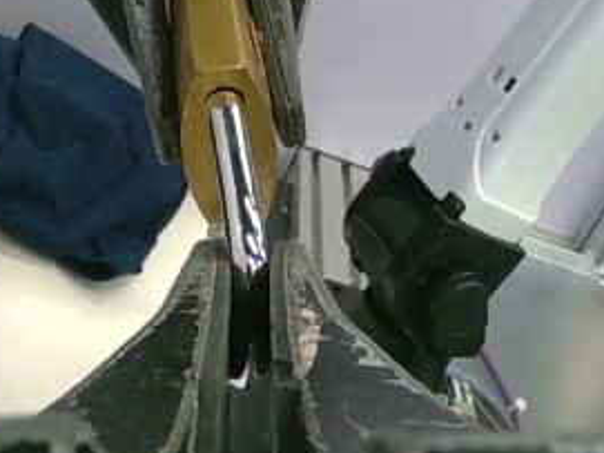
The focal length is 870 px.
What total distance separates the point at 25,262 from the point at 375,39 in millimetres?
370

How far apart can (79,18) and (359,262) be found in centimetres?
38.7

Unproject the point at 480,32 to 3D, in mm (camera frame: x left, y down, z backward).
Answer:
(-153, -168, -744)

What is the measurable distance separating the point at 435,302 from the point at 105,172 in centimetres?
23.8

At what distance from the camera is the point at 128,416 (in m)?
0.079

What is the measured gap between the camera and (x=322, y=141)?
80.1 cm

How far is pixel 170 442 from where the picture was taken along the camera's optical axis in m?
0.071

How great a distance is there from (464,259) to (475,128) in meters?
0.067

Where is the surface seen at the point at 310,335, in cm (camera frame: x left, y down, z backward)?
(-0.1, 1.2, -10.1)

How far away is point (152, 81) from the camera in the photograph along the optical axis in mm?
168

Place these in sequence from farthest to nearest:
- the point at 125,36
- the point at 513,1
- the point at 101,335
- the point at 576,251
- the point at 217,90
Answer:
the point at 576,251 → the point at 513,1 → the point at 101,335 → the point at 125,36 → the point at 217,90

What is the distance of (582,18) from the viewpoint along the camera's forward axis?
1.333ft

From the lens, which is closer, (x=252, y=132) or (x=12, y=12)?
(x=252, y=132)

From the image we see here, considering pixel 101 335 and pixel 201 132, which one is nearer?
pixel 201 132

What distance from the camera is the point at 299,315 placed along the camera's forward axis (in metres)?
0.108

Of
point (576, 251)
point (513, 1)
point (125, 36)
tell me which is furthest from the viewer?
point (576, 251)

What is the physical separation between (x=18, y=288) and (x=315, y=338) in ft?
1.431

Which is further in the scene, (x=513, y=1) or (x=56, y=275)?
(x=513, y=1)

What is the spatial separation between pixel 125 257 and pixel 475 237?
0.712 ft

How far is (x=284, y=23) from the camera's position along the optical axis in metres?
0.170

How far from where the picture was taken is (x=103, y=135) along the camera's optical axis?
1.898ft

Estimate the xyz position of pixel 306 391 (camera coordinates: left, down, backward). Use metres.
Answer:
(0.000, 0.016, -0.086)

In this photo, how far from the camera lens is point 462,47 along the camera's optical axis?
75.2 cm
